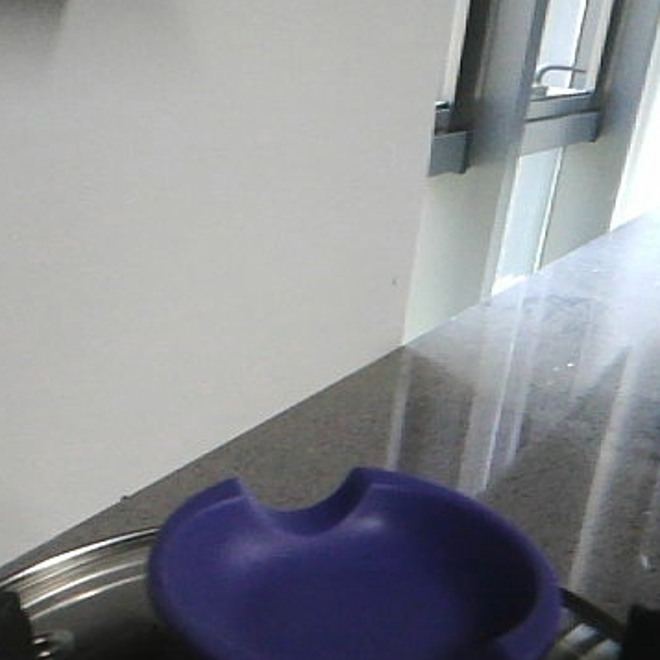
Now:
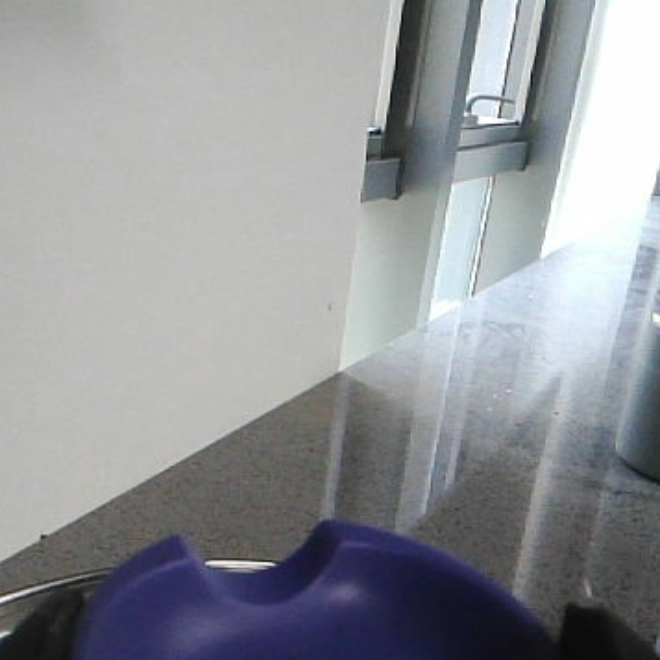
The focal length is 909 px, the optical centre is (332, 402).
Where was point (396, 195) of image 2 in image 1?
[462, 168]
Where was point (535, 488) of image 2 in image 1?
[595, 461]
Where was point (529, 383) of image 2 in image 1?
[592, 357]
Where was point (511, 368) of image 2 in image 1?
[573, 342]
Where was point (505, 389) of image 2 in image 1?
[567, 362]
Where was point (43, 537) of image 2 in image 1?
[124, 497]
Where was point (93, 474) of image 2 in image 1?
[170, 439]
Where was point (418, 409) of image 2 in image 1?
[480, 382]
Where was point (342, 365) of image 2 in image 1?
[406, 338]
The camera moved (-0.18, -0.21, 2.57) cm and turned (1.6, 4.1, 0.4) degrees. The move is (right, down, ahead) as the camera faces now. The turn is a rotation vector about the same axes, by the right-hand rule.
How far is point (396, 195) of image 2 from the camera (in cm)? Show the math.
Match in image 1: (462, 168)
Lens distortion: small
With the camera's turn undone = (462, 168) rotated by (-1.6, -4.1, -0.4) degrees = (394, 196)
Disparity in x = 394 − 396 = -2 px, too small to triangulate
Depth ≈ 158.4 cm
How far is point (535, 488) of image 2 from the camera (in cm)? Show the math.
Match in image 1: (595, 461)
Lens distortion: small
With the camera's turn undone = (595, 461) rotated by (-1.6, -4.1, -0.4) degrees = (527, 484)
Disparity in x = 527 − 535 = -8 px, too small to triangulate
Depth ≈ 61.2 cm
